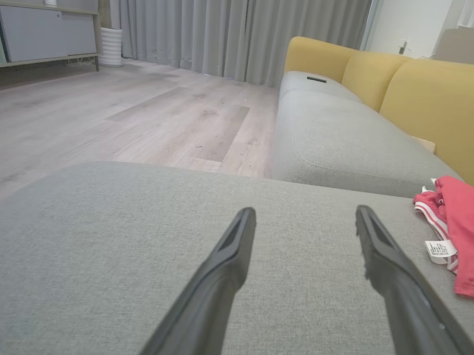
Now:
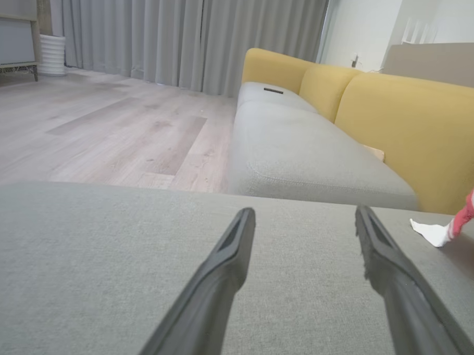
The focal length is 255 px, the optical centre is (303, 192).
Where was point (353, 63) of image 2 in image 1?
[401, 50]
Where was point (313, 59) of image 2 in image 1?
[357, 46]
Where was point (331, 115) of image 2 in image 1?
[375, 104]
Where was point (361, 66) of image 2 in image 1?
[410, 52]
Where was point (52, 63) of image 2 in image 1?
[111, 54]
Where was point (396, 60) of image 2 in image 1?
[450, 45]
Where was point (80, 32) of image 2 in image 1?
[135, 24]
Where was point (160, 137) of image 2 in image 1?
[207, 125]
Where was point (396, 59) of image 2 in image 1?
[450, 44]
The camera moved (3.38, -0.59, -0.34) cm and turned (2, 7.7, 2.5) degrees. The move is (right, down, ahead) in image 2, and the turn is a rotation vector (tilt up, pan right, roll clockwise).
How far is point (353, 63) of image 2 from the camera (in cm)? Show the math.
Match in image 1: (401, 50)
Lens distortion: small
Without the rotation = (401, 50) rotated by (-2, -7.7, -2.5) degrees = (356, 63)
Parallax in x = 356 − 353 = 3 px, too small to triangulate
Depth by eye ≈ 227.3 cm
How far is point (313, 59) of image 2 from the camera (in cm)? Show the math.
Match in image 1: (357, 46)
Lens distortion: small
Without the rotation = (357, 46) rotated by (-2, -7.7, -2.5) degrees = (315, 59)
Parallax in x = 315 − 313 = 2 px, too small to triangulate
Depth by eye ≈ 348.7 cm
